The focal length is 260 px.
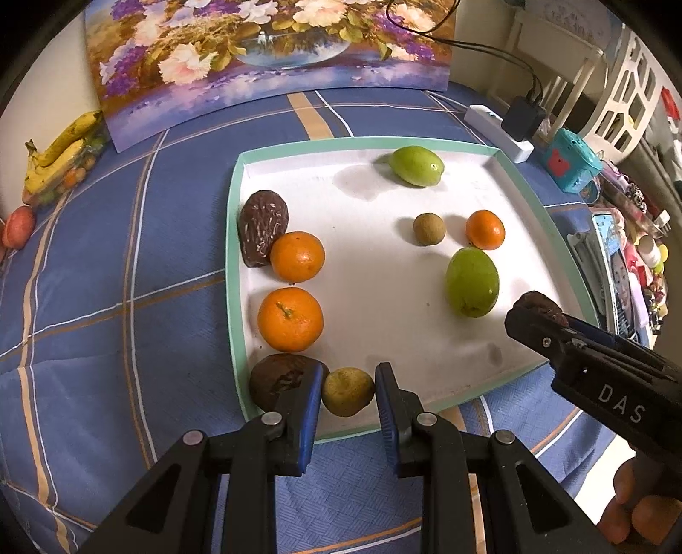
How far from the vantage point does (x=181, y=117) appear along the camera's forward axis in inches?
10.37

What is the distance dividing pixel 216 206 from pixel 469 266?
0.696 feet

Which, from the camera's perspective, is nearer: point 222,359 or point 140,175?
point 222,359

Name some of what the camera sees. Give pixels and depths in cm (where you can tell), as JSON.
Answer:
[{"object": "dark brown oval ridged fruit", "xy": [262, 226], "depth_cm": 16.8}, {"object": "blue checked cloth", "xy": [127, 272], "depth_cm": 17.6}, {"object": "wrinkled dark brown fruit", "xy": [277, 379], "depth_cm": 13.1}, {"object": "flower painting", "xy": [264, 56]}, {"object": "large orange mandarin", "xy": [290, 318], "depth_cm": 14.0}, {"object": "small round olive-yellow fruit", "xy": [348, 391], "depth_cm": 10.5}]

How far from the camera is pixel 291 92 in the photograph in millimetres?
300

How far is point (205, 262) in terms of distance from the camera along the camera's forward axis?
185mm

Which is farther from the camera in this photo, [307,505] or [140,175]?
[140,175]

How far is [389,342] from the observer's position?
0.558 feet

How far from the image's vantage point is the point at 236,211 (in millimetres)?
179

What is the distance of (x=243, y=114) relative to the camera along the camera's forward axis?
10.63 inches

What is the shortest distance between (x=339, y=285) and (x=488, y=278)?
0.338 feet

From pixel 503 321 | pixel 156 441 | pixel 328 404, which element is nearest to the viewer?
pixel 328 404

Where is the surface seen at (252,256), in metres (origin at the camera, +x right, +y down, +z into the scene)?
(-0.063, -0.029, 0.170)

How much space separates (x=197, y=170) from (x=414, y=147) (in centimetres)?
22.2

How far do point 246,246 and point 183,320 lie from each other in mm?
72

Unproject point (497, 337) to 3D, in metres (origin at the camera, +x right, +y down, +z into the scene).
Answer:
(0.119, 0.029, 0.177)

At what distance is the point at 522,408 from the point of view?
155mm

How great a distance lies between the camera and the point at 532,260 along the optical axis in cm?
20.9
